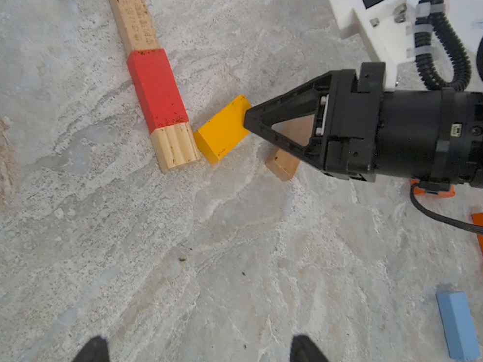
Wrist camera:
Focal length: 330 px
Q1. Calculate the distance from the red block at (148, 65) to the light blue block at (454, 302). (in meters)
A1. Roughly 0.379 m.

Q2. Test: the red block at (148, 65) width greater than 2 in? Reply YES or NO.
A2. NO.

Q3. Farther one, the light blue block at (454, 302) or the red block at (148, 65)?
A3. The light blue block.

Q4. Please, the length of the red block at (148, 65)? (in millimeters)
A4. Roughly 58 mm.

